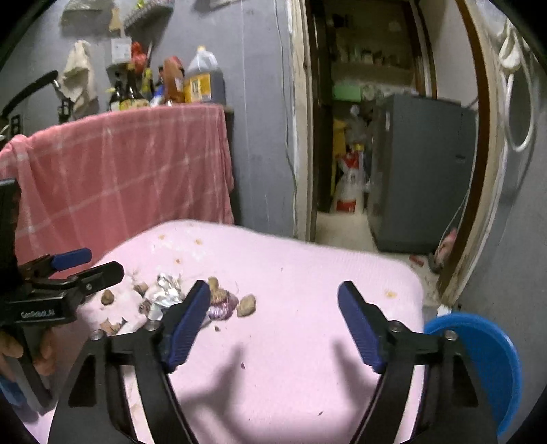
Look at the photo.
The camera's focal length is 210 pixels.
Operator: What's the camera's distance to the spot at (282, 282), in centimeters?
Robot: It's roughly 23.3 centimeters from the lens.
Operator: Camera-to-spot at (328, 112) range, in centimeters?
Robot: 123.4 centimeters.
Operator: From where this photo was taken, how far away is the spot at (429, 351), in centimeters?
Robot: I'd estimate 5.0 centimeters.
